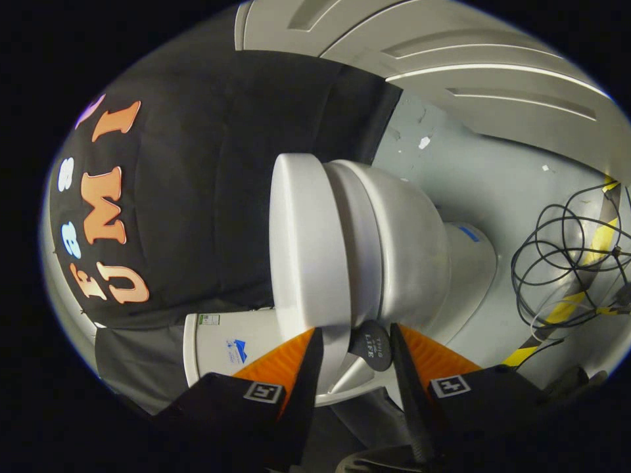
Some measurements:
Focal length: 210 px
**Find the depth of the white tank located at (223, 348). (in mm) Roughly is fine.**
470

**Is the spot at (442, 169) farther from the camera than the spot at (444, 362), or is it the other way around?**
spot at (442, 169)

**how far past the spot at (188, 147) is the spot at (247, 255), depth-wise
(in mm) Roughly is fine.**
488

